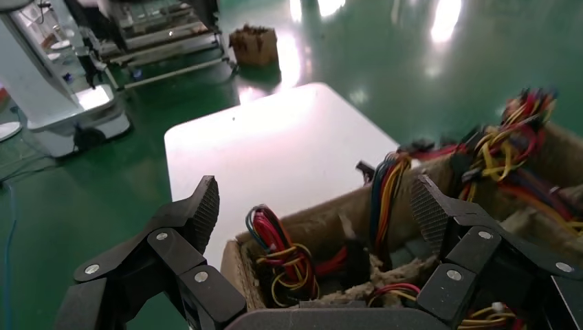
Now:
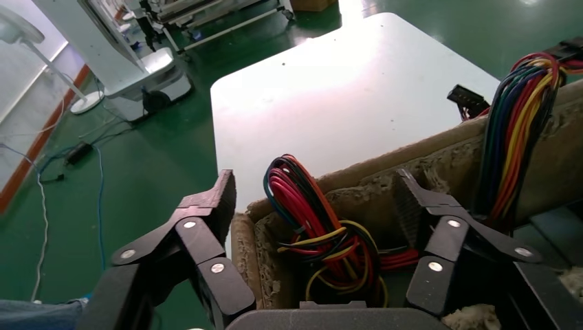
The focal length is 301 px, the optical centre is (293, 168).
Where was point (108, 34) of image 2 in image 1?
[42, 67]
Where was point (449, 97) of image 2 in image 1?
[357, 166]
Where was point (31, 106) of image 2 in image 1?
out of view
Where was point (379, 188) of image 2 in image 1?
[314, 224]
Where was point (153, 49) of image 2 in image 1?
[93, 86]
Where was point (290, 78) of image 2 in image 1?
[239, 132]
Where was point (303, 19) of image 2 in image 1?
[246, 70]
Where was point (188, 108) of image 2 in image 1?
[124, 147]
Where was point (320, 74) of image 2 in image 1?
[265, 131]
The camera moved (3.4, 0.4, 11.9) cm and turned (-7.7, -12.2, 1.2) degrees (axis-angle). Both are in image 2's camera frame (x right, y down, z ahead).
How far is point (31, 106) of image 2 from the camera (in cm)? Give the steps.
Match in image 1: out of view, so can't triangulate
Depth ≈ 271.2 cm
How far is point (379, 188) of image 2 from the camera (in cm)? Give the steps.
Match in image 1: (314, 224)
Lens distortion: small
Without the rotation = (314, 224) rotated by (7.7, 12.2, -1.2) degrees = (380, 183)
Parallax in y = 183 - 188 = -5 px, too small to triangulate
Depth ≈ 18.1 cm
